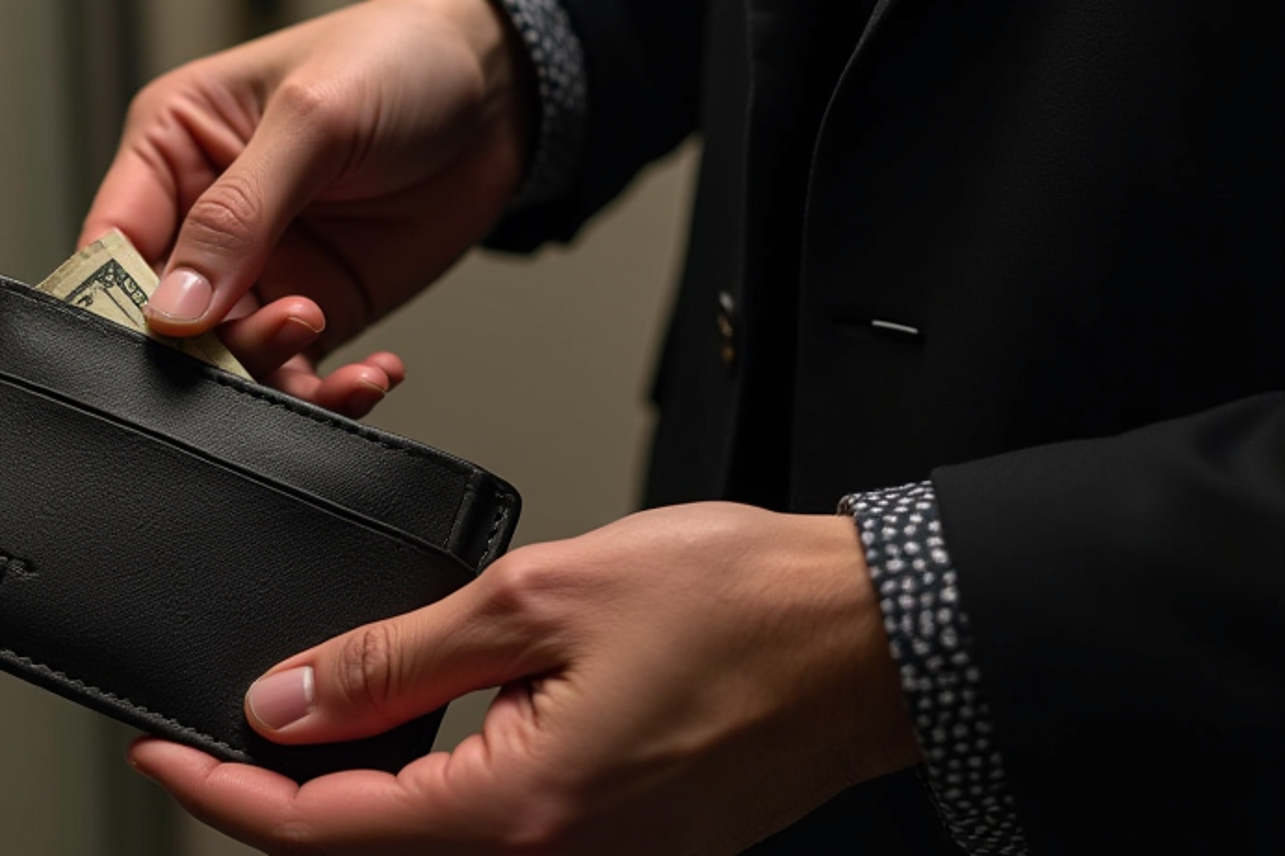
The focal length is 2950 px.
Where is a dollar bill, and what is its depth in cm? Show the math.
Position in the image: (125, 294)
Edge pixels: (65, 259), (246, 374)
Apparent size = √((246 − 65)² + (374 − 259)²) = 214 px
Actual size ≈ 4.2 cm
Distance from the camera = focal length × actual size ÷ apparent size = 2950 × 4.2 ÷ 214 = 57.9 cm
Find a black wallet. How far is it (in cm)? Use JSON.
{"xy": [160, 526], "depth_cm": 54.3}
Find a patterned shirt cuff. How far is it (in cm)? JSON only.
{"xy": [938, 669], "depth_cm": 50.9}
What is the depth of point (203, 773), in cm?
52.5
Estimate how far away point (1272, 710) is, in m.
0.50
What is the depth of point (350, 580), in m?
0.54
